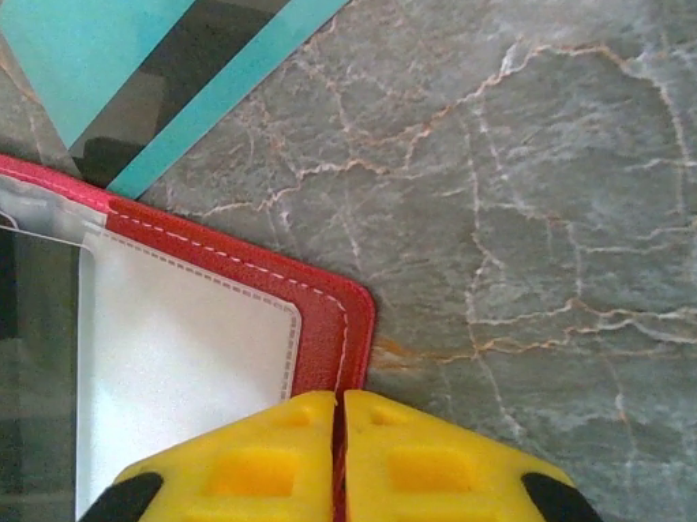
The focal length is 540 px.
Report fingertip-to-teal credit card at (152, 6) range. Round it.
Answer: It measures 0.08 m.
